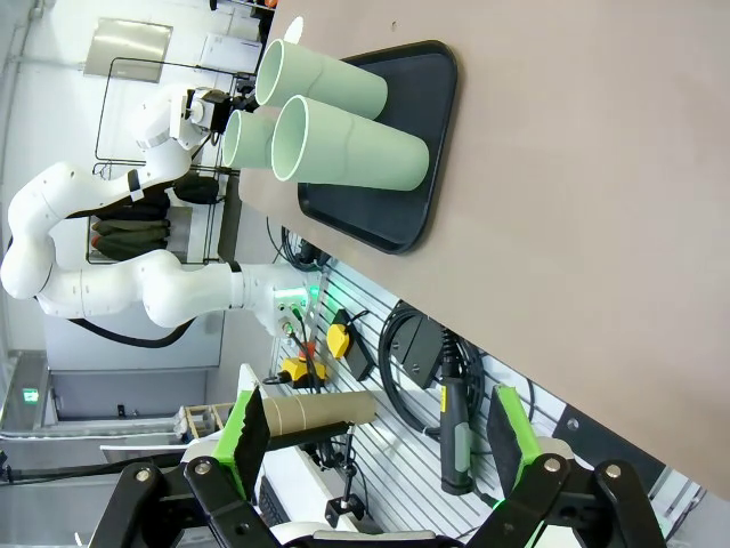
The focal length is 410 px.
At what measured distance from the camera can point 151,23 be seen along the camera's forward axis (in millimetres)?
3124

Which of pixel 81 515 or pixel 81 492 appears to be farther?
pixel 81 492

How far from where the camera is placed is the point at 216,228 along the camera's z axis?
13.555 feet

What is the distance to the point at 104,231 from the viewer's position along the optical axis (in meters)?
3.434

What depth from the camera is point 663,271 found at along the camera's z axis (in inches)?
9.69

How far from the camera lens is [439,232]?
1.455 ft

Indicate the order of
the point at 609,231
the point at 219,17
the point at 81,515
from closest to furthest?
the point at 609,231 → the point at 81,515 → the point at 219,17

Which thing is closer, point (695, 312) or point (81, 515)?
point (695, 312)

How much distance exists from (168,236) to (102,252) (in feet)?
2.388

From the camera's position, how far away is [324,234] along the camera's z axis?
65.3 centimetres

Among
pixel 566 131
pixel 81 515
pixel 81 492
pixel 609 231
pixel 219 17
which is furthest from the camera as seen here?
pixel 219 17

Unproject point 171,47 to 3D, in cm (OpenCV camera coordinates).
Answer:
(-194.0, -237.3, 332.5)

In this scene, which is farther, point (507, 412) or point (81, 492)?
point (81, 492)

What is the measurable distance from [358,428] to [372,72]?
668 mm

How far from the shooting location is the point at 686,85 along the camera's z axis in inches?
8.45

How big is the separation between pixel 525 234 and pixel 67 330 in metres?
4.600

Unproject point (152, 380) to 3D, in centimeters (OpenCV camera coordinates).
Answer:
(-249.5, 111.3, 430.0)

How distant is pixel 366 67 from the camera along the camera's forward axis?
0.558m

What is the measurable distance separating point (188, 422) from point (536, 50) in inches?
142.09

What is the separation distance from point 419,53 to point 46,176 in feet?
2.233

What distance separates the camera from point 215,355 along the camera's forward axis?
14.735 ft

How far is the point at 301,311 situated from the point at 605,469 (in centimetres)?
91.0

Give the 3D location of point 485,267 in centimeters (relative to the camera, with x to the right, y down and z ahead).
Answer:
(11.6, -1.7, 39.1)
